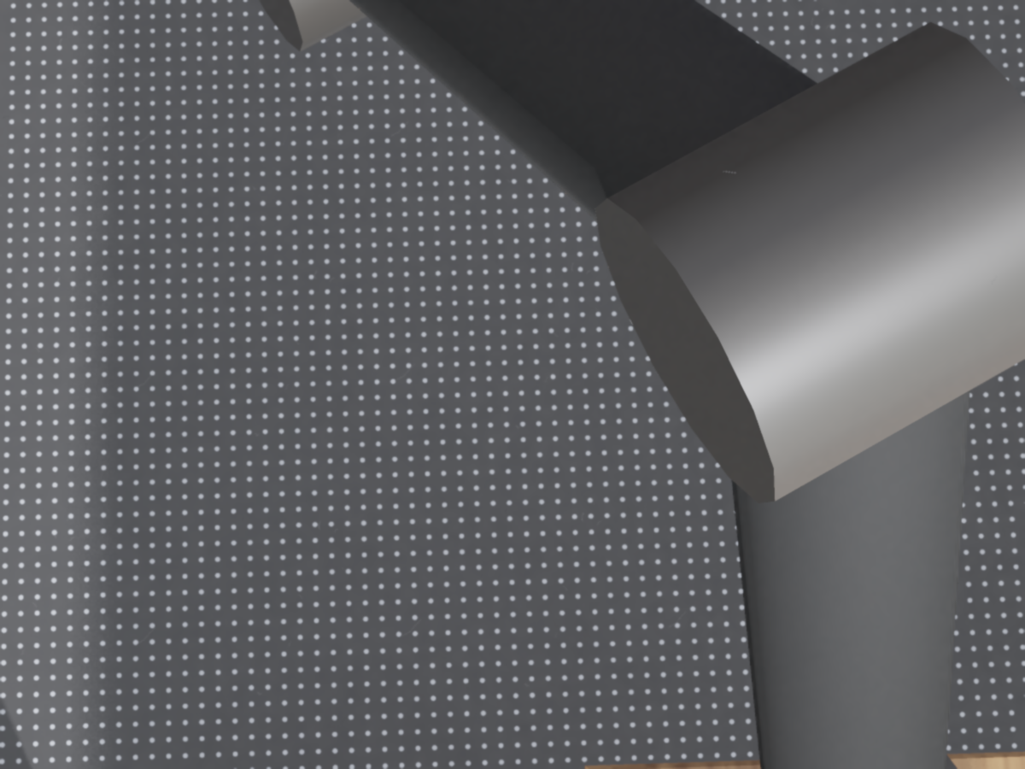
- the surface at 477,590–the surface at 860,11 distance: 0.49 m
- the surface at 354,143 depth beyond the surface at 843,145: 1.46 m
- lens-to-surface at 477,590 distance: 1.86 m
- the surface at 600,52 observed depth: 0.55 m
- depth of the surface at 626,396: 1.89 m
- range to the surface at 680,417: 1.89 m
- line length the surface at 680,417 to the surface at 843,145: 1.42 m
